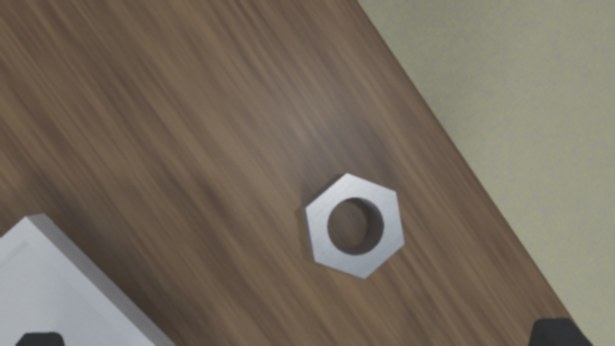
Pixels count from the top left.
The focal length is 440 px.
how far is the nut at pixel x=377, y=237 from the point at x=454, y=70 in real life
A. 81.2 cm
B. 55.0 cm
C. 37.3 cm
A.
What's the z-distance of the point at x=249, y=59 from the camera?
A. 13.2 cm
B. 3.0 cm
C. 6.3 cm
A.
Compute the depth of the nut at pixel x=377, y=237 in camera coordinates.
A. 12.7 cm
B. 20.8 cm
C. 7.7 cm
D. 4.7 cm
A.
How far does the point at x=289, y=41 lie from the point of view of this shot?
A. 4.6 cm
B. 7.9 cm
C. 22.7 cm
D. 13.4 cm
D.
